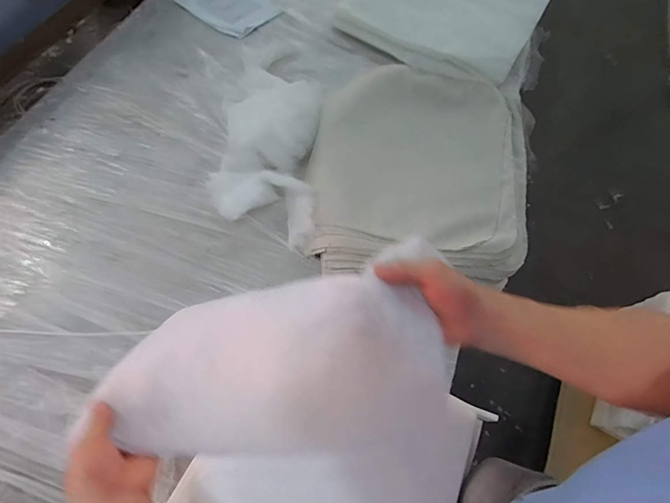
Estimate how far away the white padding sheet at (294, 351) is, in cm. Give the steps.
Edge pixels: (94, 397), (439, 325)
Actual size ≈ 40.0 cm
Size in the image = √((439 − 94)² + (397 − 325)²) = 352 px
Focal length ≈ 370 px
Distance from the camera = focal length × actual size / size in the image = 370 × 40.0 / 352 = 42.0 cm
